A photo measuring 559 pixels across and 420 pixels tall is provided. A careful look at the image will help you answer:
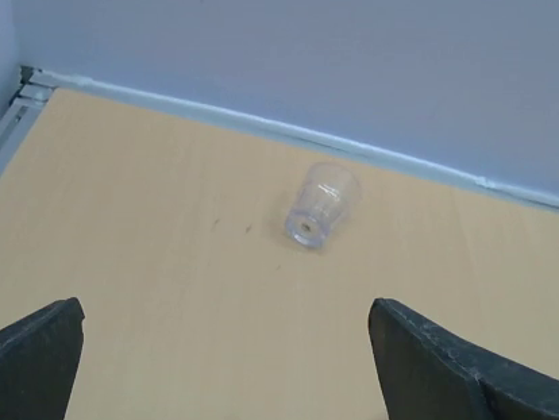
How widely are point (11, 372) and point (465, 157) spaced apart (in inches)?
26.86

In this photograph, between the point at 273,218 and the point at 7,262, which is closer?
the point at 7,262

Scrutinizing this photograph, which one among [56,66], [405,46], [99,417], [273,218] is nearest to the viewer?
[99,417]

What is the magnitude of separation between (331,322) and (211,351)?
11.9cm

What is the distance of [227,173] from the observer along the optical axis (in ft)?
1.942

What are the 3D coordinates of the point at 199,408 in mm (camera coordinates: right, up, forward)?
(-62, -153, 393)

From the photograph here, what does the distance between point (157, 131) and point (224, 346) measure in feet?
0.935

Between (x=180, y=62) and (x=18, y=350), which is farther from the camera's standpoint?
(x=180, y=62)

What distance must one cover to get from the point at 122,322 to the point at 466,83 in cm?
46.8

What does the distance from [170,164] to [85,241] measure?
142 mm

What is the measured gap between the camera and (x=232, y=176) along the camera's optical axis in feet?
1.939

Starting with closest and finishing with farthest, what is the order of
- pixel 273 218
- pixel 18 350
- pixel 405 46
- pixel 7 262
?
pixel 18 350, pixel 7 262, pixel 273 218, pixel 405 46

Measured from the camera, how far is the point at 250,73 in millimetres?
644

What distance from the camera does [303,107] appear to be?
67.1cm

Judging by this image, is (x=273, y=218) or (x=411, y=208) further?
(x=411, y=208)

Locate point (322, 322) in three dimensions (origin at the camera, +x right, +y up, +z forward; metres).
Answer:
(0.039, -0.103, 0.482)

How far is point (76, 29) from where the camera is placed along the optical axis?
618 millimetres

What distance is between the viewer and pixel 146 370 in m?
0.403

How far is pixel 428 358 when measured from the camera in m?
0.105

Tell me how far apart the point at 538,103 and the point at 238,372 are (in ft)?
1.568

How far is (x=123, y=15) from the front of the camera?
0.603 meters

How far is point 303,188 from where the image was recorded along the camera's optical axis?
548mm

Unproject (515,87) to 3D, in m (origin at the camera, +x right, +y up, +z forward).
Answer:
(0.270, 0.140, 0.634)
